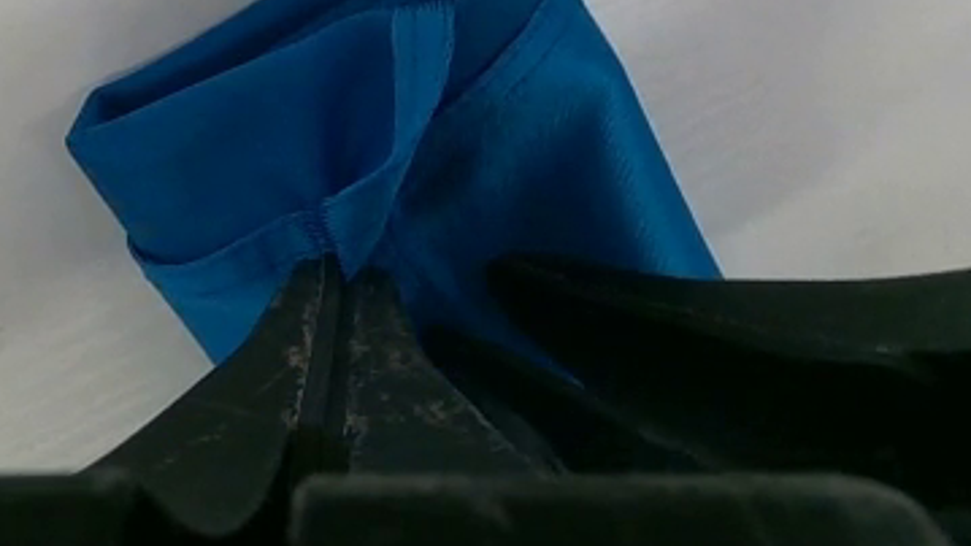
Input: Please say if the blue napkin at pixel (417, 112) is on the left or right of the tool.
Output: right
Input: What is the remaining forward travel for the fingers to reach the blue napkin, in mm?
Output: 20
